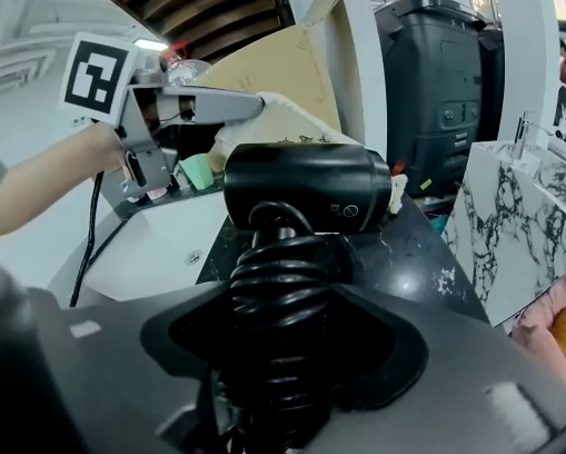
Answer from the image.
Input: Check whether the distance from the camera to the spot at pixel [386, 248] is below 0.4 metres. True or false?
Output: True
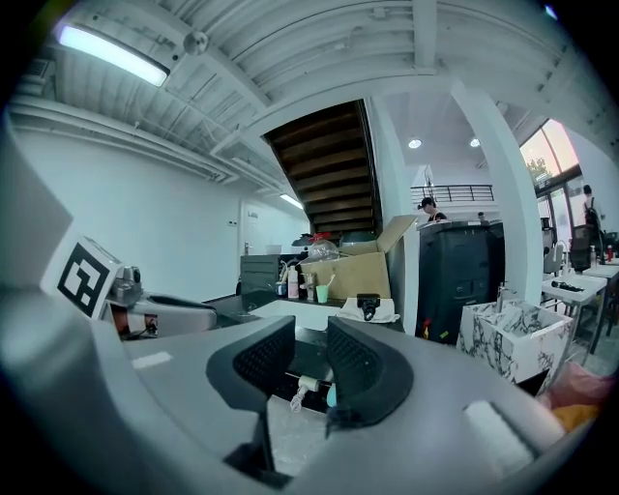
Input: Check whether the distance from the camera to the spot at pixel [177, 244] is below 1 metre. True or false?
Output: False
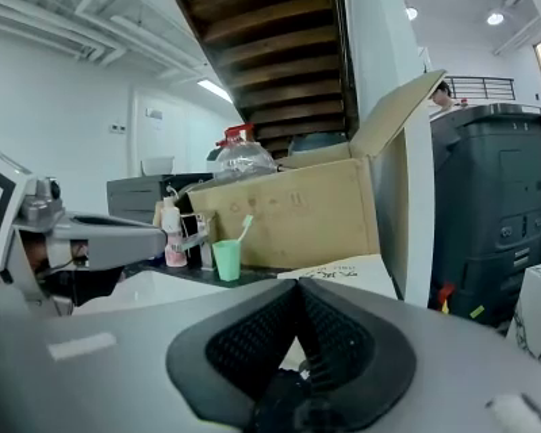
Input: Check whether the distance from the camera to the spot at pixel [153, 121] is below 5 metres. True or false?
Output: True
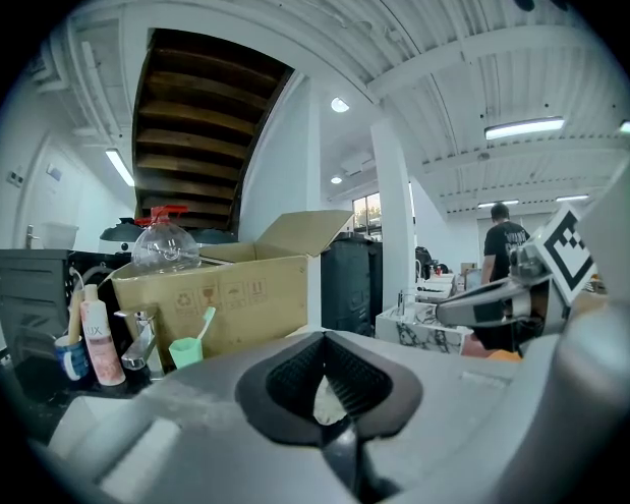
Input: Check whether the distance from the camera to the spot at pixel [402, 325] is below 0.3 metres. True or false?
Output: False
